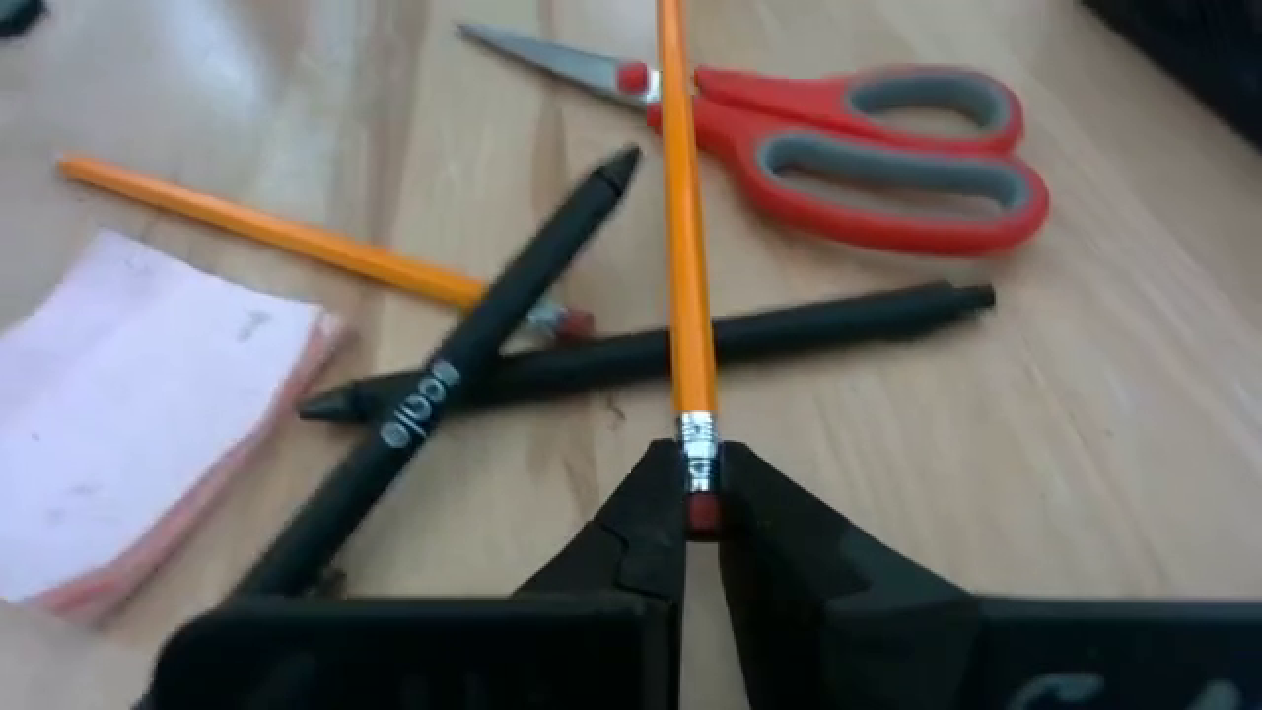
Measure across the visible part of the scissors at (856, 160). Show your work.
Actual size ≈ 6.9 cm
Edge pixels: (722, 160), (1020, 160)
Size in the image = 1020 - 722 = 298 px
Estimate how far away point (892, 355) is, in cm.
13.3
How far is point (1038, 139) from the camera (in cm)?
16.9
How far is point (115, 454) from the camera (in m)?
0.131
